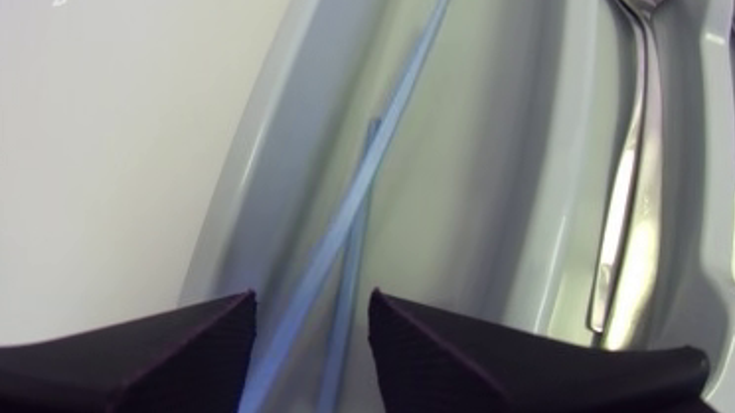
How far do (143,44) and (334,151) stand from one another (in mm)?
135

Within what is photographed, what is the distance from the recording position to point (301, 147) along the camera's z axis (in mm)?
142

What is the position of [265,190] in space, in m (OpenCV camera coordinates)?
(-0.029, -0.005, 0.128)

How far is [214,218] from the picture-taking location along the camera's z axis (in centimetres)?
12.0

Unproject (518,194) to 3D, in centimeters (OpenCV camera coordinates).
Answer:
(4.5, -0.3, 12.8)

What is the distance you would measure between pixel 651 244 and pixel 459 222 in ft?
0.232

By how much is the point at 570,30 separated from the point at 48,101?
0.271 meters

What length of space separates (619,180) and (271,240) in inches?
4.81

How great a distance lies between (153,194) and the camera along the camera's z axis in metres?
0.182

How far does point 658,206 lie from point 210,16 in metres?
0.219

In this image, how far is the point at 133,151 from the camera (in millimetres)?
191

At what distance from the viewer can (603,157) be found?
0.148 meters

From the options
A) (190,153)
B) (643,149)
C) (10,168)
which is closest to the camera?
(643,149)

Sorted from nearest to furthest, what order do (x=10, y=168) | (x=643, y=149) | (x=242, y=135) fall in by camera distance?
(x=242, y=135) < (x=643, y=149) < (x=10, y=168)

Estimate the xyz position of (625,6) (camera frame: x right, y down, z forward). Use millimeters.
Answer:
(114, -83, 157)

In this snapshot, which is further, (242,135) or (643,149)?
(643,149)

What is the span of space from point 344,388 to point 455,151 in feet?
0.302

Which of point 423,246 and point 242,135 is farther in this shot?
point 423,246

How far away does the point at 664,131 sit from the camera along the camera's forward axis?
14.3 centimetres

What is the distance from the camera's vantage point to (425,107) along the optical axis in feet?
0.549

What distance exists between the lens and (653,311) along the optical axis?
0.419 ft

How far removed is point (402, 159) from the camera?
0.536ft

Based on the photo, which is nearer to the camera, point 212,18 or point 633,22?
point 633,22
